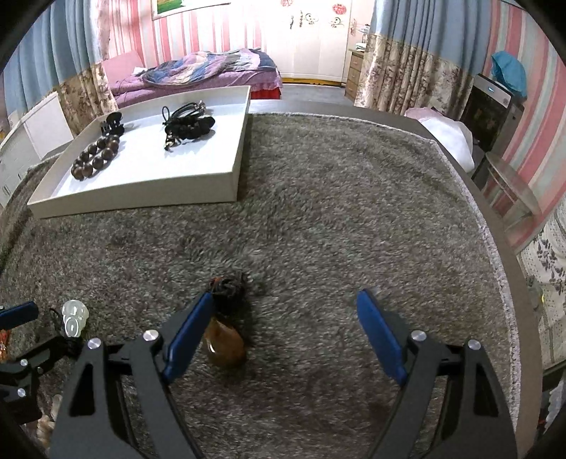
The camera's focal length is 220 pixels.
Which lies at the greater depth: the grey rug at [336, 212] or the amber pendant at [225, 344]?
the grey rug
How far would I have to move to get from the amber pendant at [225, 344] to the grey rug at [336, 212] in a straight line (cm)? Round it.
14 centimetres
I need to know: is pixel [415, 129] over 60 centimetres from the camera? True or false?
false
depth from camera for pixel [268, 269]
Give it in cm. Round it.
15 centimetres
Find the real distance, not the image one, between pixel [178, 99] and pixel [383, 64]. Give it in cm. Round it.
139 centimetres
How long would a straight line from pixel [202, 278] to pixel [203, 355] be (cm)? Round it.
5 centimetres
Pixel [203, 355] and pixel [383, 64]: how much farther off is the second one (cm)? Round it.
88 centimetres
Could you estimate how far pixel [331, 320] is from the camera (cm)? Round it.
13 centimetres
